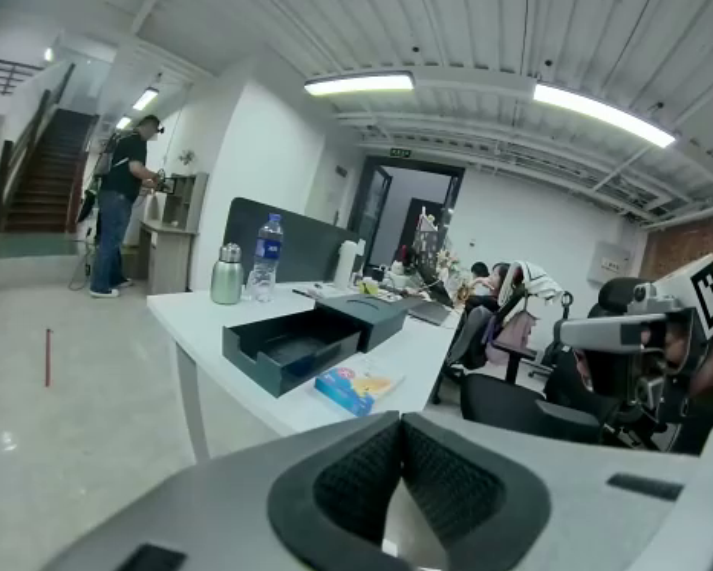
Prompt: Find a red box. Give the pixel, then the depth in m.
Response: No red box in this image.

Prompt: Of the spot at column 513, row 411 and the open box at column 289, row 346, which sits deeper in the scene?
Response: spot at column 513, row 411

Prompt: Distance, the spot at column 366, row 222 to the spot at column 464, row 313 (m)?
Response: 3.24

